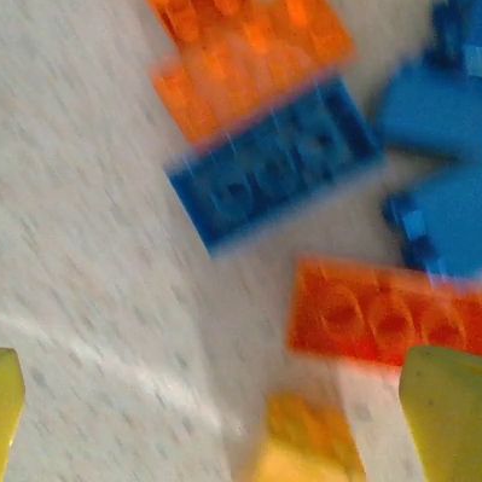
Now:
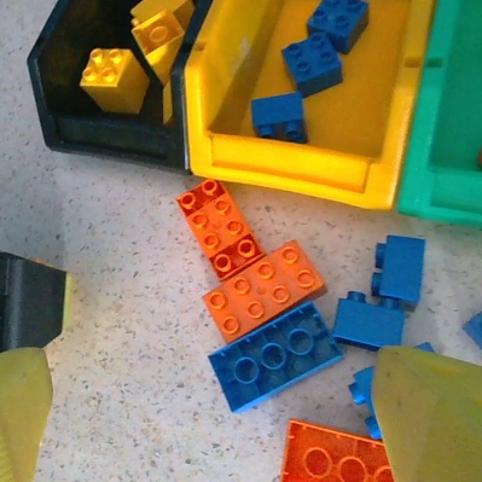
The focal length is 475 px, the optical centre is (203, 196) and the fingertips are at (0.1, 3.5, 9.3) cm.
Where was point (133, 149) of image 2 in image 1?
out of view
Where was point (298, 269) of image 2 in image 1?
[315, 25]
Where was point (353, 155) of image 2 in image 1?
out of view
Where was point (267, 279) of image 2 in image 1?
[260, 42]
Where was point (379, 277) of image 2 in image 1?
[459, 35]
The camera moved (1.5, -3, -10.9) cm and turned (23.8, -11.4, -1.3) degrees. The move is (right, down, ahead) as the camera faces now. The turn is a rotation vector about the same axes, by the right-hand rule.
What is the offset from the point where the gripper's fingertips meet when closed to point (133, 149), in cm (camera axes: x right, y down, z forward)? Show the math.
Match in image 1: out of view, so can't triangulate
Estimated depth ≈ 31.4 cm
Right of the camera = (x - centre x) × depth / focal length = (133 - 203) × 31.4 / 475 = -4.6 cm
Down from the camera = (y - centre y) × depth / focal length = (149 - 196) × 31.4 / 475 = -3.1 cm
From the fingertips = (right, down, depth) - fingertips = (-4.6, -3.1, 31.4) - (0.1, 3.5, 9.3) = (-4.7, -6.6, 22.1) cm
Would the fingertips close on that exact spot? no
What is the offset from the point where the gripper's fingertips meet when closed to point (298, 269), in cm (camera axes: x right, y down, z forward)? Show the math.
Match in image 1: (315, 25)
Lens distortion: small
Without the rotation = (315, 25) rotated by (-23.8, 11.4, 1.3) degrees = (414, 229)
Parallax in x = 414 - 298 = 116 px
Pixels from centre = 414 - 203 = 211 px
Depth = (focal length × move right - pixels from centre × move ahead) / parallax = (475 × 1.5 - 211 × (-10.9)) / 116 = (712.5 - (-2299.9)) / 116 = 3012.4 / 116 = 26.0 cm
Right of the camera = (x - centre x) × depth / focal length = (298 - 203) × 26.0 / 475 = 5.2 cm
Down from the camera = (y - centre y) × depth / focal length = (269 - 196) × 26.0 / 475 = 4.0 cm
From the fingertips = (right, down, depth) - fingertips = (5.2, 4.0, 26.0) - (0.1, 3.5, 9.3) = (5.1, 0.5, 16.7) cm
Would the fingertips close on that exact spot? no
